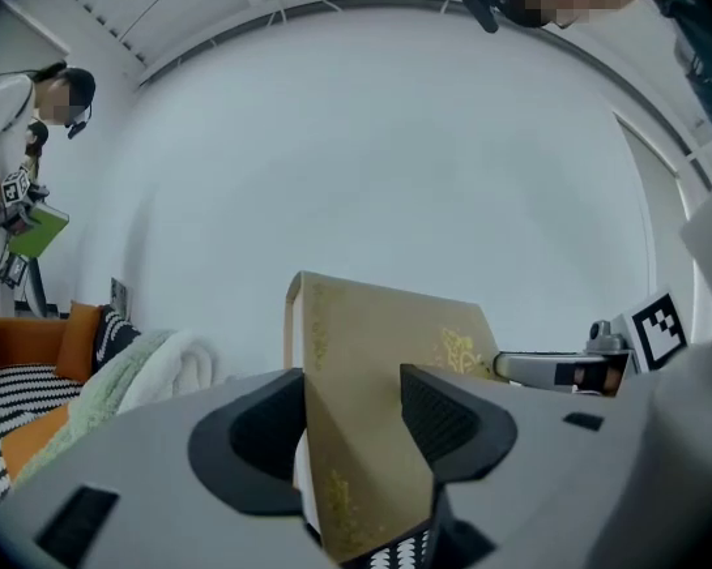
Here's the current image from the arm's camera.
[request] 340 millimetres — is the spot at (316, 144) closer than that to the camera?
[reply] No.
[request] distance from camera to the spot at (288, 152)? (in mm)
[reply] 539
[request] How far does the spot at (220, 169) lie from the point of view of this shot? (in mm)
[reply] 541
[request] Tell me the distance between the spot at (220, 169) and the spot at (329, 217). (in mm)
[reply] 461
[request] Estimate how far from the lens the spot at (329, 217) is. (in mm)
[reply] 523
